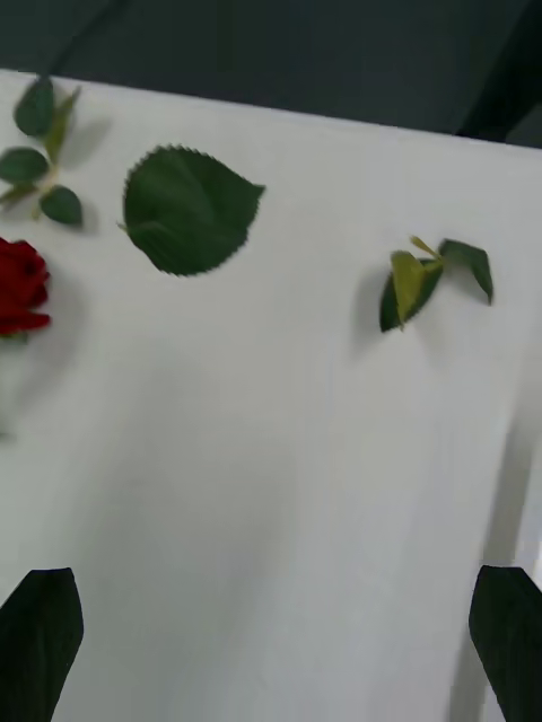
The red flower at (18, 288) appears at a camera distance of 12.0 inches.
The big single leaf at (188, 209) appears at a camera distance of 12.3 inches.
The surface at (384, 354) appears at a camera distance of 11.7 inches.
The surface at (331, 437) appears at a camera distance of 11.5 inches.
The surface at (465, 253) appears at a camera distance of 11.4 inches.
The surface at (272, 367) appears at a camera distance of 12.1 inches.
